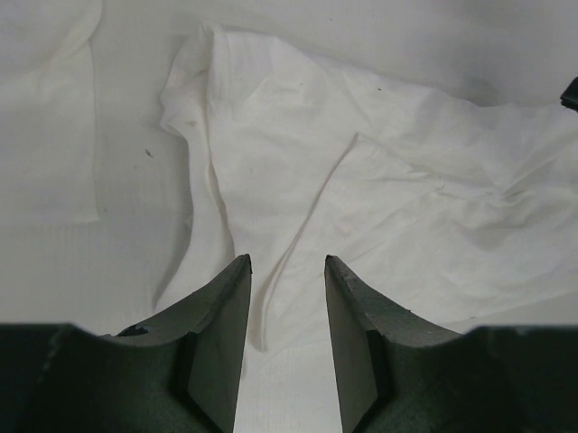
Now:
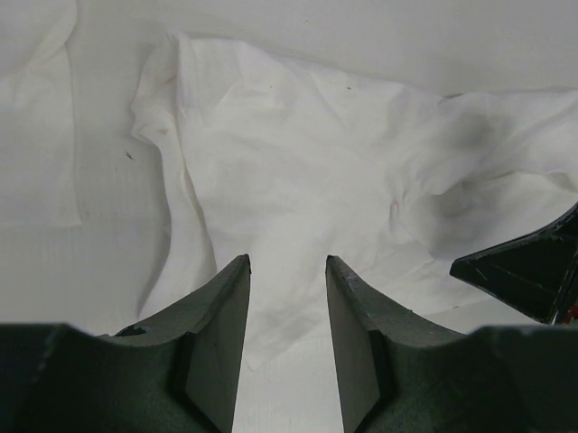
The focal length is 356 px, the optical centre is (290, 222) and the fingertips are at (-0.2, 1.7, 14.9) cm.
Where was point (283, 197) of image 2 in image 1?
[307, 197]
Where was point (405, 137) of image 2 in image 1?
[434, 142]
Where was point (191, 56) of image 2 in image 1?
[224, 49]
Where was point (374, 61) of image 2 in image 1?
[405, 63]
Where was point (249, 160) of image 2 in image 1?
[275, 157]
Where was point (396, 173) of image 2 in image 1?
[422, 178]
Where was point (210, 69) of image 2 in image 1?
[243, 62]
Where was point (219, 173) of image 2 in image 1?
[244, 169]
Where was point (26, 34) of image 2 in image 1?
[52, 29]
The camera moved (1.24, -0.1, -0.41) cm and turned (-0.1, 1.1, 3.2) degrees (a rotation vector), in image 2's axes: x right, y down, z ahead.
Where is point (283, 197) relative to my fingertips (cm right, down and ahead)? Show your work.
Same point in image 1: (307, 197)
Lens distortion: small
Without the rotation = (307, 197) rotated by (0.1, -1.1, -3.2) degrees = (299, 196)
Parallax in x = 299 - 283 = 16 px
Pixels from centre = 299 - 290 = 9 px
Depth = (focal length × move right - pixels from centre × move ahead) / parallax = (356 × 1.24 - 9 × (-0.41)) / 16 = (441.44 - (-3.69)) / 16 = 445.13 / 16 = 27.8 cm
Right of the camera = (x - centre x) × depth / focal length = (283 - 290) × 27.8 / 356 = -0.5 cm
Down from the camera = (y - centre y) × depth / focal length = (197 - 222) × 27.8 / 356 = -2.0 cm
Offset = (right, down, depth) - fingertips = (-0.5, -2.0, 27.8) - (-0.2, 1.7, 14.9) = (-0.3, -3.7, 12.9) cm
Between the fingers? no
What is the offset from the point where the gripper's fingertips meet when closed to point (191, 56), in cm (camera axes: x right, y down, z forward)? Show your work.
Same point in image 1: (224, 49)
Lens distortion: small, but the point shifts too little to triangulate reliably
Estimated depth ≈ 24.9 cm
Right of the camera ≈ -7.1 cm
Down from the camera ≈ -11.7 cm
Offset = (right, down, depth) - fingertips = (-7.1, -11.7, 24.9) - (-0.2, 1.7, 14.9) = (-6.9, -13.4, 10.0) cm
Between the fingers? no
